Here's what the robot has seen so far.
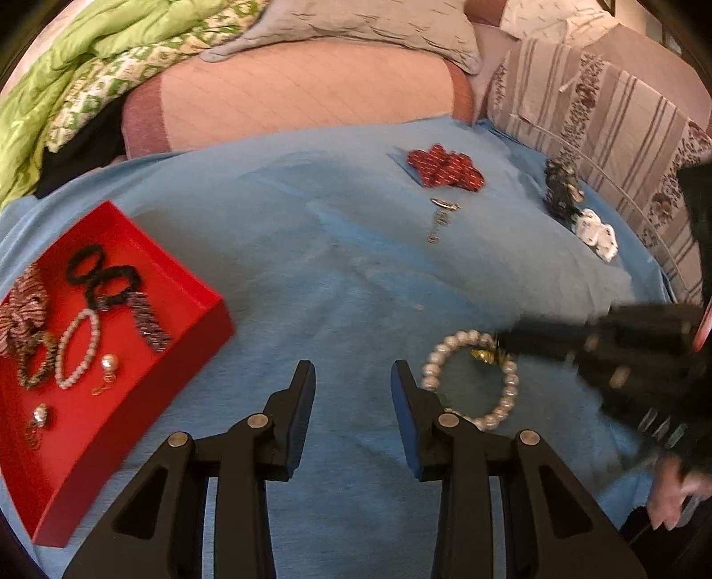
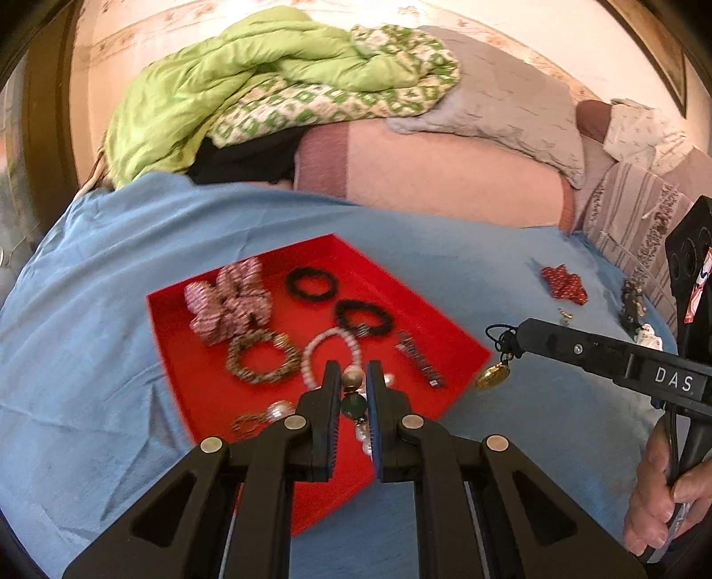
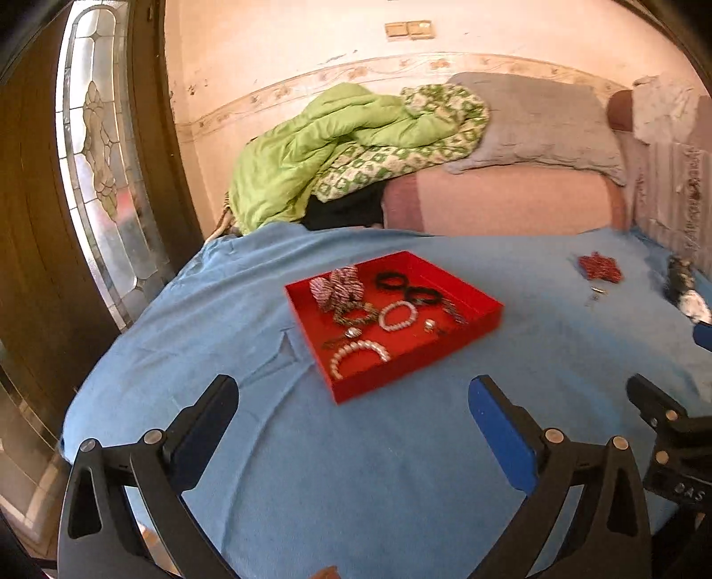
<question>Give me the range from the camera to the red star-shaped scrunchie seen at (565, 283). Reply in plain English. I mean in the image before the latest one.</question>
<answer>The red star-shaped scrunchie seen at (565, 283) sits about 36.6 centimeters away.</answer>
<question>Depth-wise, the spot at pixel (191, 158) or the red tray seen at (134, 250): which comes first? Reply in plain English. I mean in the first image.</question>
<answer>The red tray seen at (134, 250) is closest.</answer>
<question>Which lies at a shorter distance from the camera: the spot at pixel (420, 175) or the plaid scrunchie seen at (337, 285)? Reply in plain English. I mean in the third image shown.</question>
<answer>The plaid scrunchie seen at (337, 285) is closer to the camera.</answer>
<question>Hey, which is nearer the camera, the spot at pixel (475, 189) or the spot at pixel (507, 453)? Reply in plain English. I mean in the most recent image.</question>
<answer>Should be the spot at pixel (507, 453).</answer>
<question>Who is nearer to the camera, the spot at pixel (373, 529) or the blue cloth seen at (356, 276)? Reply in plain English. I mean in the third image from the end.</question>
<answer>I'd say the spot at pixel (373, 529).</answer>
